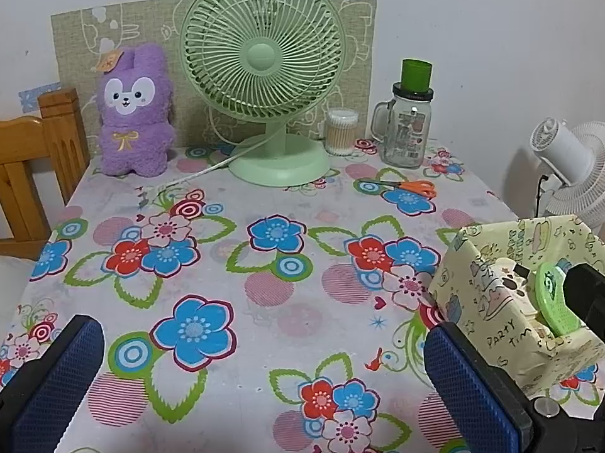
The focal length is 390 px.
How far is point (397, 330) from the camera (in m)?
0.357
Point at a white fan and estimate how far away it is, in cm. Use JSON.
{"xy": [590, 159], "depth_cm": 64.1}
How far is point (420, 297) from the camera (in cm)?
39.2
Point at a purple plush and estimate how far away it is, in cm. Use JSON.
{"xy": [136, 91], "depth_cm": 58.2}
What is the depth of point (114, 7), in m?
0.568
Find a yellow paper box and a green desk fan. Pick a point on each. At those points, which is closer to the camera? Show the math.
Yellow paper box: pixel (468, 289), depth ≈ 31.0 cm
Green desk fan: pixel (262, 40), depth ≈ 43.5 cm
Compare the depths: 31.0 < 43.5
Closer to the camera: yellow paper box
